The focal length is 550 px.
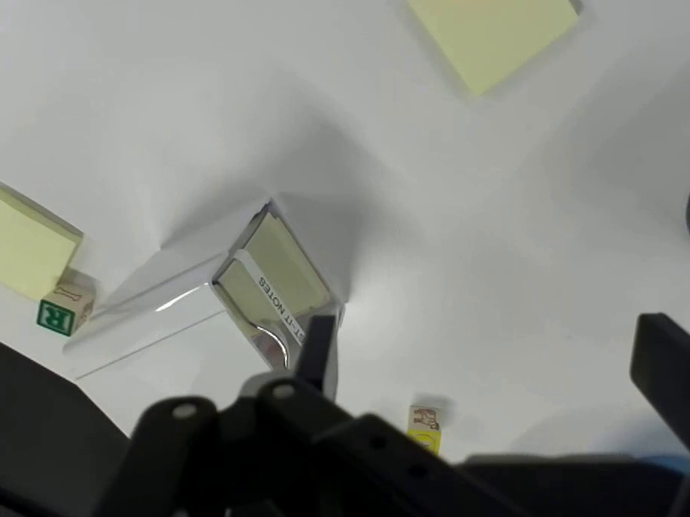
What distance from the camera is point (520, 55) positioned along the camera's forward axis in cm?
34.2

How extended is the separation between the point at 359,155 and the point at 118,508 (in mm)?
332

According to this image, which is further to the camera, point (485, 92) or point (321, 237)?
point (321, 237)

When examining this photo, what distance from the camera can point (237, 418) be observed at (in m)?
0.117

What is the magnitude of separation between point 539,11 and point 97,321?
32.8cm

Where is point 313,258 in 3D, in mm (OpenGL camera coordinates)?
(-24, 0, -441)

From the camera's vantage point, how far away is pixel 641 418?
0.465m

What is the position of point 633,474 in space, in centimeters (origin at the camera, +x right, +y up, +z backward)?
(4.8, -3.6, -9.0)

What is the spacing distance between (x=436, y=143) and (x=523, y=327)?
6.69 inches

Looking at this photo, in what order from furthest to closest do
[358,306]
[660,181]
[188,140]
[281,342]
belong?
[358,306] > [188,140] > [660,181] > [281,342]

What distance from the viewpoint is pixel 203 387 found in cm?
33.9

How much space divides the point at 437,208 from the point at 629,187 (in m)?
0.134

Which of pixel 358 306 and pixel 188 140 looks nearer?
pixel 188 140

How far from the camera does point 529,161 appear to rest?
37.8 centimetres

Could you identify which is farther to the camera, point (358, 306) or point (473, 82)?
point (358, 306)

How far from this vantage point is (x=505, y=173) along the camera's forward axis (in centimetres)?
38.5

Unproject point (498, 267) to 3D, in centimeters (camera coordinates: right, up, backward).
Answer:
(11.9, -0.7, -42.0)

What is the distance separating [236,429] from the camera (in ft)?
0.373

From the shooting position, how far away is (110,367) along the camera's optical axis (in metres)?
0.343

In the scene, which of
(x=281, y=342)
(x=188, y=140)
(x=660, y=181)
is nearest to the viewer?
(x=281, y=342)

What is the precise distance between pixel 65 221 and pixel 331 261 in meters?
0.221

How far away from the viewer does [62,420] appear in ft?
3.302

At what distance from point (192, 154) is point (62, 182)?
115 millimetres
